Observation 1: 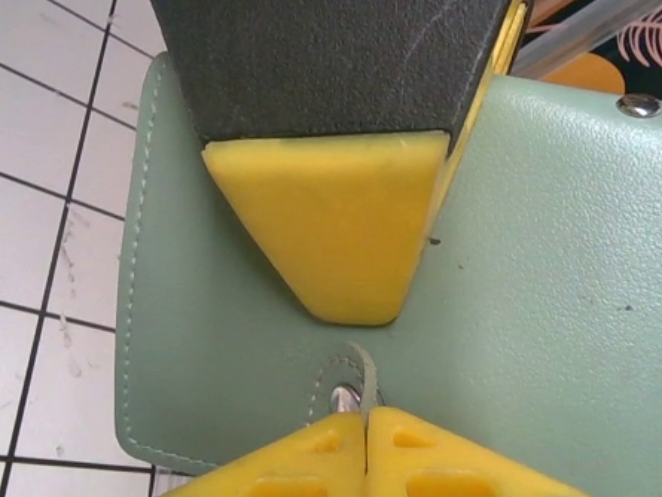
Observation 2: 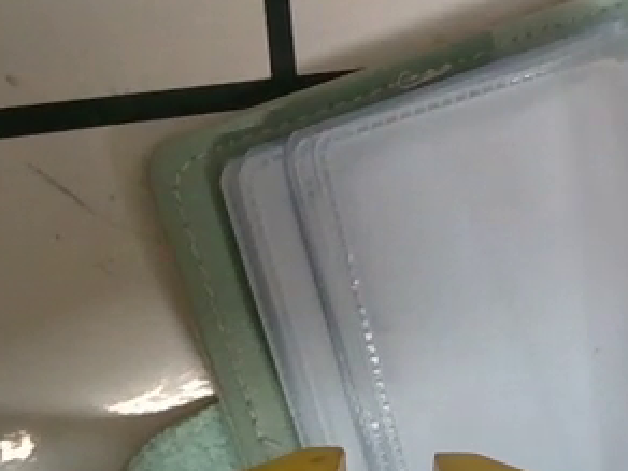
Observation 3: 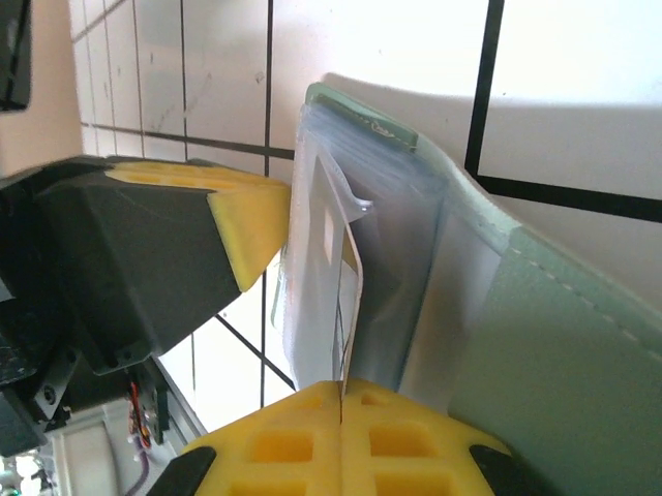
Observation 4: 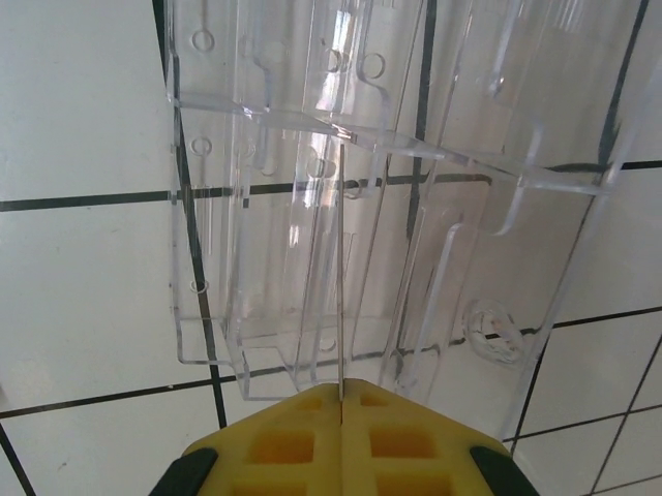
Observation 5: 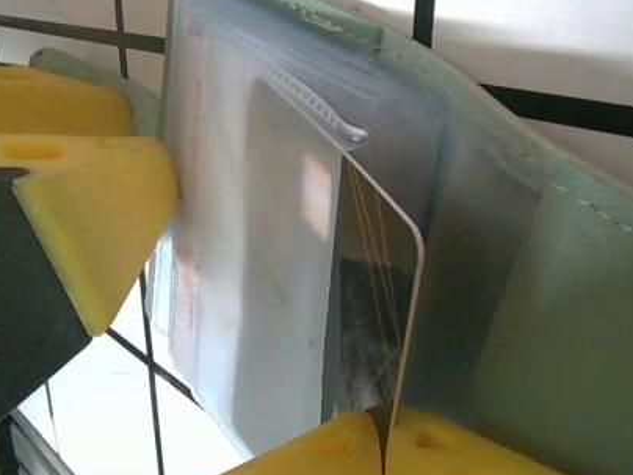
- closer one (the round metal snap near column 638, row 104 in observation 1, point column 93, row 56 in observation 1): The round metal snap near column 638, row 104 in observation 1
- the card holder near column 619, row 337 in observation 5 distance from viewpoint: 7 cm
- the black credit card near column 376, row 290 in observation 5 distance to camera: 10 cm
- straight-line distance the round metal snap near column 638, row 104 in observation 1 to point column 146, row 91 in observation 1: 9 cm
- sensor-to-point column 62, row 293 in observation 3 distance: 12 cm
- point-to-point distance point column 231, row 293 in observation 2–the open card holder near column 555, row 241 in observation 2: 5 cm
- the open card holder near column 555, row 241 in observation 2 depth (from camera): 14 cm
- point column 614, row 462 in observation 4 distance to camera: 35 cm
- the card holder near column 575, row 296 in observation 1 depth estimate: 9 cm
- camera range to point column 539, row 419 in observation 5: 8 cm
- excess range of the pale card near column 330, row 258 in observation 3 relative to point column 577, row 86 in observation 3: 3 cm
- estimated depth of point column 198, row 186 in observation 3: 13 cm
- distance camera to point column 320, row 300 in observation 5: 11 cm
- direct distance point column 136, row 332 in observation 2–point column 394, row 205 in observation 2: 4 cm
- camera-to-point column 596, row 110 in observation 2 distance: 13 cm
